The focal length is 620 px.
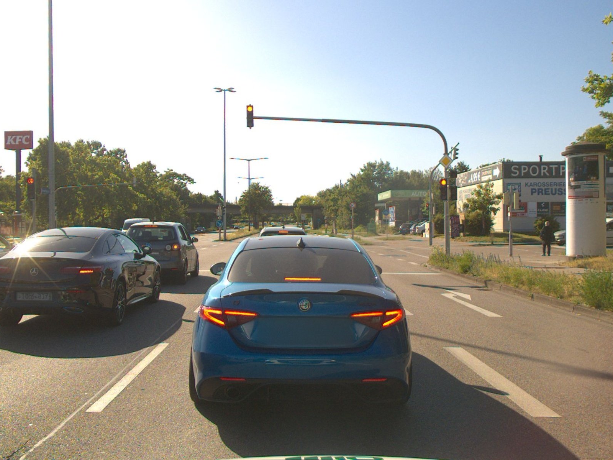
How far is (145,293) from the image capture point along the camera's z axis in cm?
1234

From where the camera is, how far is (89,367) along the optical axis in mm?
6658

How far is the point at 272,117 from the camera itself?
24608mm

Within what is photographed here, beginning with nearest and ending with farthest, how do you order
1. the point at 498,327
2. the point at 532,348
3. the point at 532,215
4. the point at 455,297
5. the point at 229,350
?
the point at 229,350
the point at 532,348
the point at 498,327
the point at 455,297
the point at 532,215

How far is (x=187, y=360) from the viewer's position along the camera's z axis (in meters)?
7.12

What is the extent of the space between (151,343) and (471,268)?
1370 centimetres

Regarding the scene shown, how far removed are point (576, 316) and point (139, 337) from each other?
25.4 feet

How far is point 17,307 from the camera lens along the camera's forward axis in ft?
27.4

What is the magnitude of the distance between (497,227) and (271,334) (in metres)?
55.6

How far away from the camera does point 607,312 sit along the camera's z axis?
35.6ft

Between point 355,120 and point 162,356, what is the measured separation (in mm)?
18855

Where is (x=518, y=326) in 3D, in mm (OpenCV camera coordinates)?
(3435, 1484, 10038)

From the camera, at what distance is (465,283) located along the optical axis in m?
17.4

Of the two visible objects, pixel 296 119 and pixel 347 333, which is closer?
pixel 347 333

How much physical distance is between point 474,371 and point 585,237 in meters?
18.0

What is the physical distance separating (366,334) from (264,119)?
20.9 meters

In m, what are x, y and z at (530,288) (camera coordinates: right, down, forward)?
(5.26, 1.30, 14.59)

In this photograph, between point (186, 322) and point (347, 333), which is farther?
point (186, 322)

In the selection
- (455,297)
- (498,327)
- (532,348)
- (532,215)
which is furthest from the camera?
(532,215)

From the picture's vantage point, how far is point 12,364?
6.93 m

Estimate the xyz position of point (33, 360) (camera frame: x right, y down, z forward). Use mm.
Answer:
(-3090, 1412, 6991)

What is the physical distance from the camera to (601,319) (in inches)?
431

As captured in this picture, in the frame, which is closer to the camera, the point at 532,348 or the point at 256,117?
the point at 532,348
